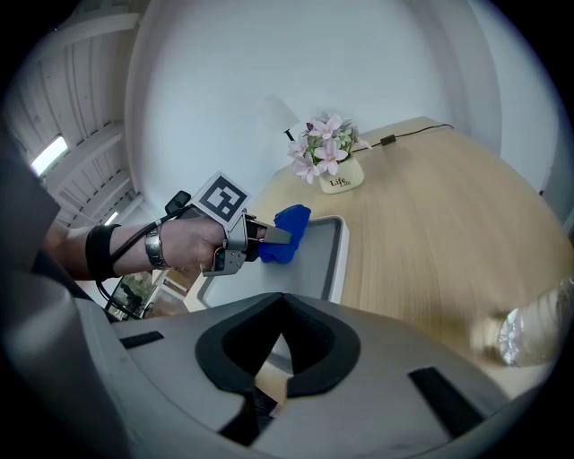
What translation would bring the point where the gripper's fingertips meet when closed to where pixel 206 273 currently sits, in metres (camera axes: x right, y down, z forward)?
(-0.116, 0.021, 0.086)

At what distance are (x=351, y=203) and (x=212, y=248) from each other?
304 mm

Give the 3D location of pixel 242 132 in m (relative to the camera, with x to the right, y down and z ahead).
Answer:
(-0.304, -0.702, 0.856)

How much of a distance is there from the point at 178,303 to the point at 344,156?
342.0cm

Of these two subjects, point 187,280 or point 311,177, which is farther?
point 187,280

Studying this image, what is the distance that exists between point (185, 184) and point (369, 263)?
2.167 meters

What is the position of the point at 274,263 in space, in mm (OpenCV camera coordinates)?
(-20, 78, 289)

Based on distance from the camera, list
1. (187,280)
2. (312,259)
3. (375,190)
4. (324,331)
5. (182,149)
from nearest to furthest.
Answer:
(324,331), (312,259), (375,190), (182,149), (187,280)

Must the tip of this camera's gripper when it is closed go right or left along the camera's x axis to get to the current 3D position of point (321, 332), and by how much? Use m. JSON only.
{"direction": "right", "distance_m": 0.028}

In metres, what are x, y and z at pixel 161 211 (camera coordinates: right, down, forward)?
(-2.714, -0.359, 2.400)

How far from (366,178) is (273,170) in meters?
0.809

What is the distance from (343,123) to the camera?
9.02 inches

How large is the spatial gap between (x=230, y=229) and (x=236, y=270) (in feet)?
0.254

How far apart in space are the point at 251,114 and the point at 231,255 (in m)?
0.972

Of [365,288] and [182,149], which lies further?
[182,149]

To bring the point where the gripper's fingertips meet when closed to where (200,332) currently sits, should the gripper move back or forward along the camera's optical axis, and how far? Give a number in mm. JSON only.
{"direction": "back", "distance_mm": 58}

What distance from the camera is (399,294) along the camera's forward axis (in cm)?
13.1

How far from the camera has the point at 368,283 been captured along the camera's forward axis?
6.55 inches

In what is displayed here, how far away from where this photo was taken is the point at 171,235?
0.159 meters

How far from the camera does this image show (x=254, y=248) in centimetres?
25.4

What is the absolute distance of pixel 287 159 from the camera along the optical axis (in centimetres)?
89.7

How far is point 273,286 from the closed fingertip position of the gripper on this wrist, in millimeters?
151

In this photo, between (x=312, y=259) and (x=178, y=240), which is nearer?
(x=178, y=240)

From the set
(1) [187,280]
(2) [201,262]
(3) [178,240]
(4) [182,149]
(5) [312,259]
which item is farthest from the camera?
(1) [187,280]

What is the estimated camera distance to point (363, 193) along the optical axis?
299 millimetres

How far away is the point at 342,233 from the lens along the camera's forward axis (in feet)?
0.705

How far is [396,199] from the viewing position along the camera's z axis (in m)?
0.226
